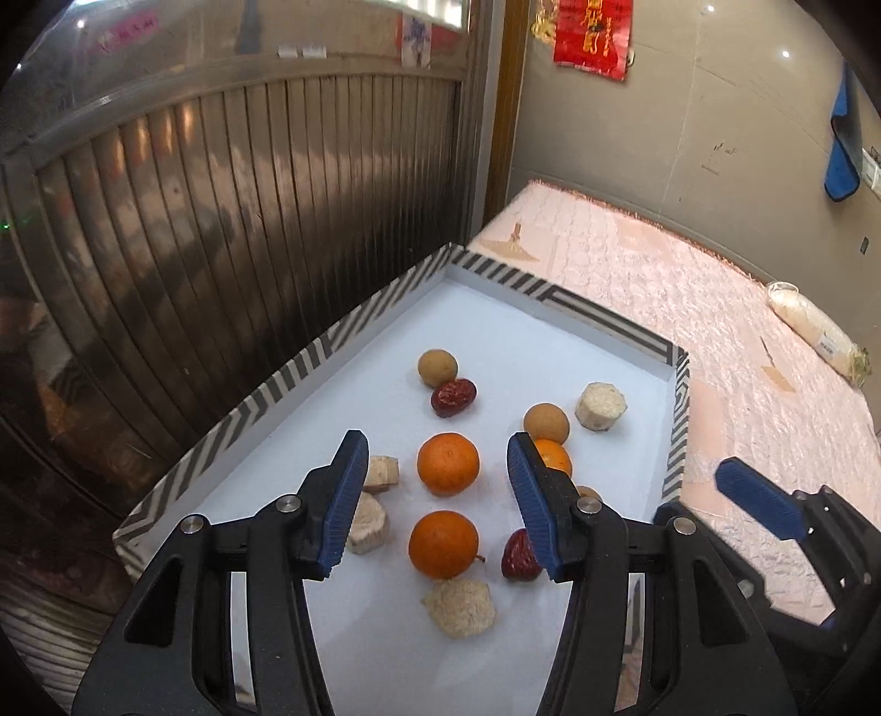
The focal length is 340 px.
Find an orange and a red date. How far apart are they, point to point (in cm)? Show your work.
Orange: pixel (445, 538), depth ≈ 13.0 cm
Red date: pixel (454, 396), depth ≈ 19.9 cm
Difference in the image plane ≈ 5.5 cm
Depth difference = 19.9 - 13.0 = 6.9 cm
Total distance = √(difference in the image plane² + depth difference²) = √(5.5² + 6.9²) = 8.8 cm
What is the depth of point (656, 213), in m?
0.61
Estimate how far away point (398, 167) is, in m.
0.41
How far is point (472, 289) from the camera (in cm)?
29.6
